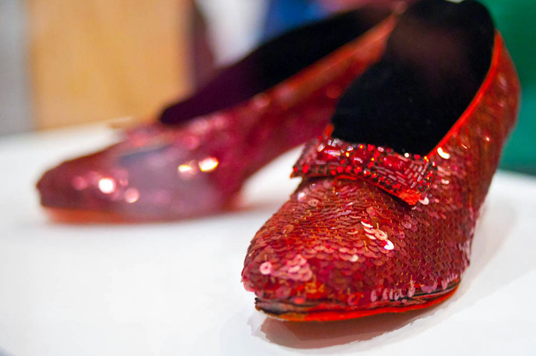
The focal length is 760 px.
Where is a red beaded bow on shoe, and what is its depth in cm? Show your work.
Location: (368, 166)
Opposite edges: (302, 153), (431, 179)
Size in the image = sqrt((431 - 302)**2 + (179 - 153)**2) = 132 px
Real size ~ 5.2 cm
Depth = focal length * real size / size in the image = 760 * 5.2 / 132 = 29.9 cm
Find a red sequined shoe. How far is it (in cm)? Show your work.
Location: (222, 129)
Opposite edges: (58, 217), (393, 24)
Size in the image = sqrt((393 - 58)**2 + (217 - 24)**2) = 387 px
Real size ~ 23.0 cm
Depth = focal length * real size / size in the image = 760 * 23.0 / 387 = 45.2 cm
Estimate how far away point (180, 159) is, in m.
0.440
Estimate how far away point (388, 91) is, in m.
0.332
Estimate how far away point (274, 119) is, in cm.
45.8
